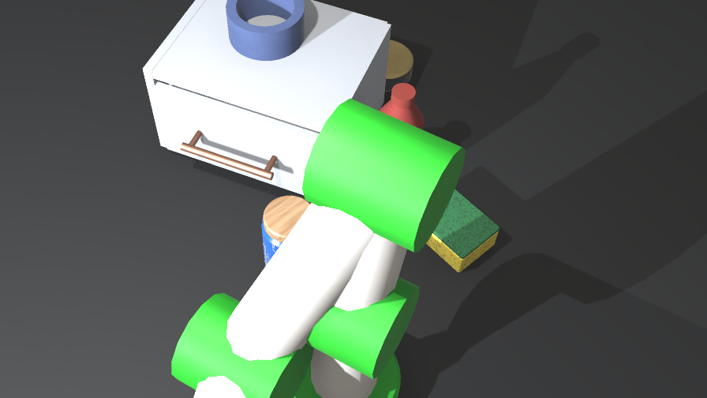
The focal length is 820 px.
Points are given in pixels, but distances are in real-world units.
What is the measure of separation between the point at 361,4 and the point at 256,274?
54.6cm

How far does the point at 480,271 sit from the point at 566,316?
0.397ft

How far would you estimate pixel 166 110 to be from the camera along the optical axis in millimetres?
1090

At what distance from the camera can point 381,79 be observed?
117.9 cm

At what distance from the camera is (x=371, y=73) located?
1.101 meters

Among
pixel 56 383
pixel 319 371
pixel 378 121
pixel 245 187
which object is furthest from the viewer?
pixel 245 187

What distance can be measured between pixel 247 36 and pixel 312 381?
1.432 ft

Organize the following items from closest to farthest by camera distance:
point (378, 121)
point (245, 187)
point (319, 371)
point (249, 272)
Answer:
point (378, 121)
point (319, 371)
point (249, 272)
point (245, 187)

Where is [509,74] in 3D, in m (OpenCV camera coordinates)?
(0.245, -0.195, 1.294)

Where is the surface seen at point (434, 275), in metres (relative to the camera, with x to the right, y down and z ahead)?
(0.105, 0.100, 1.071)

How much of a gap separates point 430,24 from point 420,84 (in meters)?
0.137

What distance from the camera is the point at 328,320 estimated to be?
775 mm

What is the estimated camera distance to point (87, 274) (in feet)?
3.454

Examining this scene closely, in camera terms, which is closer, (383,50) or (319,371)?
(319,371)

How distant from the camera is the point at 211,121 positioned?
107.0 centimetres

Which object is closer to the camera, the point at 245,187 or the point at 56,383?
the point at 56,383

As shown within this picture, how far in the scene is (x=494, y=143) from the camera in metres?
1.209

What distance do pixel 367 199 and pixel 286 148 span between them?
0.392 m

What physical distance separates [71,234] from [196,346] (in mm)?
368

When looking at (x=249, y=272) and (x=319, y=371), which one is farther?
(x=249, y=272)

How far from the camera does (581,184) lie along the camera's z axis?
3.837 ft

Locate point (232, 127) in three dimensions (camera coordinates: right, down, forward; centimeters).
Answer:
(-15.7, -9.2, 106.3)

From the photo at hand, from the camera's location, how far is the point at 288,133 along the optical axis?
1.029 metres
